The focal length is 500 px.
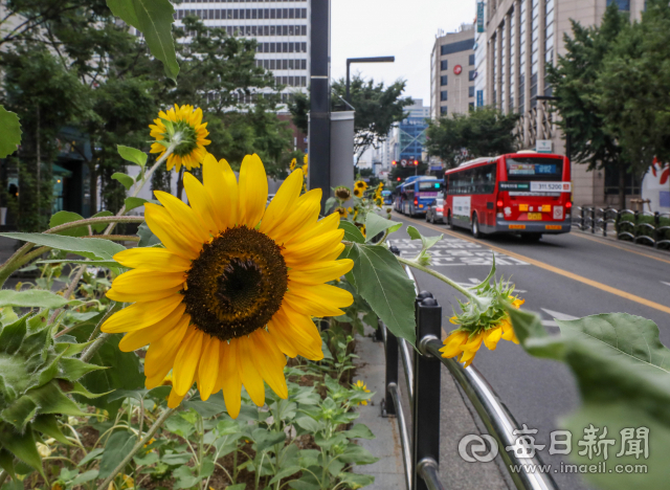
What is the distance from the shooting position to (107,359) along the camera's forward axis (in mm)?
744

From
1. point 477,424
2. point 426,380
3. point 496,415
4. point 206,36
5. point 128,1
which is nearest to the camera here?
point 128,1

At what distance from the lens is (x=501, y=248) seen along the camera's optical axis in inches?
536

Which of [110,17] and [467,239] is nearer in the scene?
[110,17]

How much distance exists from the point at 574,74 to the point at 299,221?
24075 millimetres

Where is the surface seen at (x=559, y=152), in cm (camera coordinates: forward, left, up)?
(3159, -1428, 589)

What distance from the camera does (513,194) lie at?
1444 cm

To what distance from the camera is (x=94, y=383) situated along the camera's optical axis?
0.77 metres

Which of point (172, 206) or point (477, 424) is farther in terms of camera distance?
point (477, 424)

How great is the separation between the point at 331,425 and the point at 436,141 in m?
36.6

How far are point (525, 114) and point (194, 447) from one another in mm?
39973

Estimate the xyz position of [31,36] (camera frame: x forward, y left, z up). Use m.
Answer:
(12.04, 7.34, 5.06)

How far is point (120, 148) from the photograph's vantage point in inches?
39.1

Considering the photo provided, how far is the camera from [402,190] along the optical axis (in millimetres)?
33188

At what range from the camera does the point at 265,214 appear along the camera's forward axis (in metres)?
0.60

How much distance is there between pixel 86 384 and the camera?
0.76m

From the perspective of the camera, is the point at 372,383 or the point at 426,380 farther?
the point at 372,383

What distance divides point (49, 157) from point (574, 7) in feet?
104

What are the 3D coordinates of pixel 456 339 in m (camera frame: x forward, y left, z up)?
(0.83, -0.20, -0.16)

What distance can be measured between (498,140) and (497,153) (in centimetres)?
163

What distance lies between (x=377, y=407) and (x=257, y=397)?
9.48ft

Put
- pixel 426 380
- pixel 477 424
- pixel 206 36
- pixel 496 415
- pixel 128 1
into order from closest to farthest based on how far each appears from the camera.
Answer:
pixel 128 1, pixel 496 415, pixel 426 380, pixel 477 424, pixel 206 36

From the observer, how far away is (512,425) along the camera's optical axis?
3.43ft
